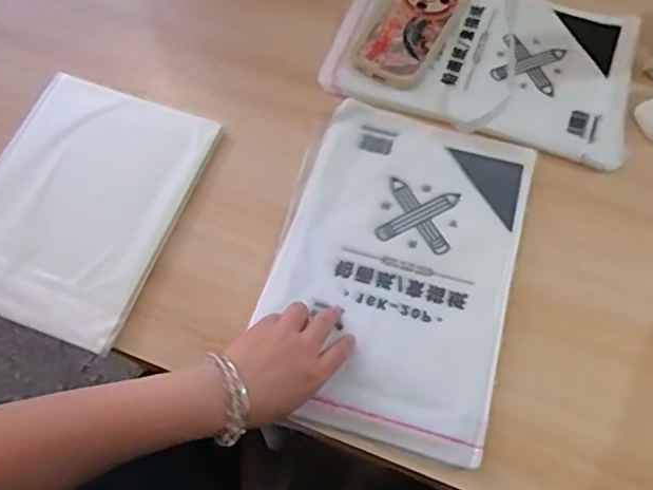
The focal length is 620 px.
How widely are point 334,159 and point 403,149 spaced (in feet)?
0.238

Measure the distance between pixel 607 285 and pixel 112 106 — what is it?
0.525 metres

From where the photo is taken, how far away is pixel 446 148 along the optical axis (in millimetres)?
639

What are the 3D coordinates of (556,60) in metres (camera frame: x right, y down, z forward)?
(0.256, -0.205, 0.687)

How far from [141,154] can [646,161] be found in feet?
1.693

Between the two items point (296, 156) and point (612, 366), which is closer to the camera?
point (612, 366)

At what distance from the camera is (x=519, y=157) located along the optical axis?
62.3 centimetres

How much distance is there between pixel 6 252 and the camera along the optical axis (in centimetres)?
55.0

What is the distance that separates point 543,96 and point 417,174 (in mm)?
173

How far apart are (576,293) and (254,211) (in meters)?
0.315

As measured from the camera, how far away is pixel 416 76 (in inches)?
26.48

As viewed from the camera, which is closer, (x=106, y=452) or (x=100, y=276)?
(x=106, y=452)

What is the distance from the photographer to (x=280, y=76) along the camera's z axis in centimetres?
68.5

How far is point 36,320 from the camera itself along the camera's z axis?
0.531 meters

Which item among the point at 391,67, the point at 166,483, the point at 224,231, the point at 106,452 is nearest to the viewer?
the point at 106,452

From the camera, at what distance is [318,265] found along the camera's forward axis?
0.577 meters

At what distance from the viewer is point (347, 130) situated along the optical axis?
64.6 centimetres

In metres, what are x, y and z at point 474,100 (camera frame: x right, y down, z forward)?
(0.160, -0.156, 0.668)

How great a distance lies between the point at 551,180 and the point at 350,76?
0.774ft

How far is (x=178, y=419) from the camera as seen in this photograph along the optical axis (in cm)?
42.1

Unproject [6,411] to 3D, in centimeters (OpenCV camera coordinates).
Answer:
(-20.3, 10.6, 39.0)

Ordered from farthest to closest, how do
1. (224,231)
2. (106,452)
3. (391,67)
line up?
1. (391,67)
2. (224,231)
3. (106,452)

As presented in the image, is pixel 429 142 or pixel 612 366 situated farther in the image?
pixel 429 142
